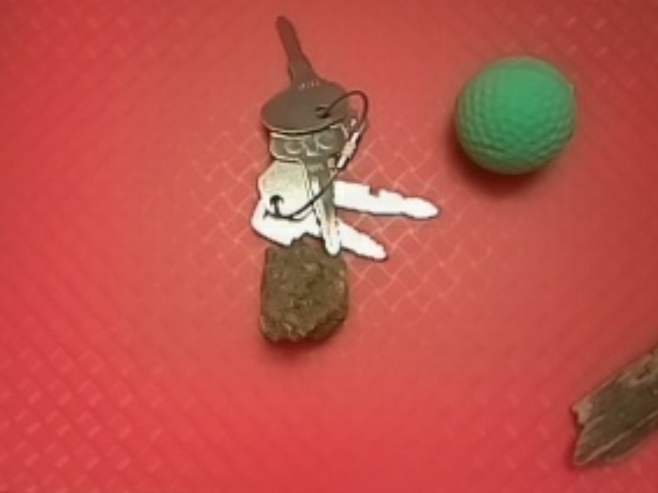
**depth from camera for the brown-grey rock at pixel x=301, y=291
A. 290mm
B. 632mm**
A

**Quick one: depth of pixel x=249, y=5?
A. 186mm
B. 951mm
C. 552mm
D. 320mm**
D

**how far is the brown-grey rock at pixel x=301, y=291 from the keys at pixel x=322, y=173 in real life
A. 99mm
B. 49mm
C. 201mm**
B

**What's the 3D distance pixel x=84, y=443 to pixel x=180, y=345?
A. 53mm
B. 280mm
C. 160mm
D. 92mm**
A

